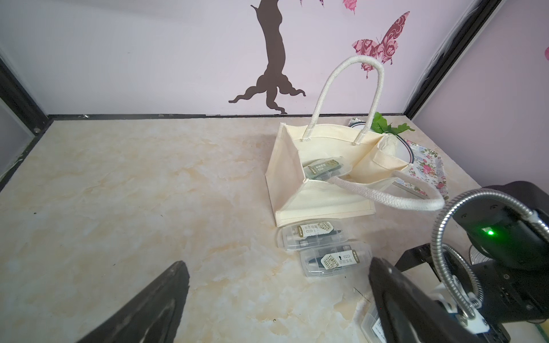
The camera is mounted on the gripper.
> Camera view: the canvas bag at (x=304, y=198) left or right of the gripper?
I'd say right.
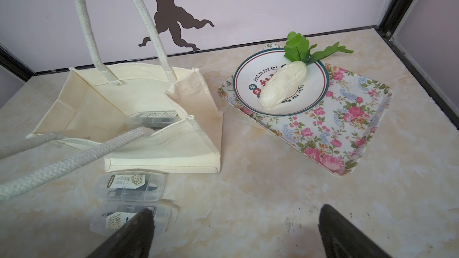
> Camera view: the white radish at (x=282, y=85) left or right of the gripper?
I'd say right.
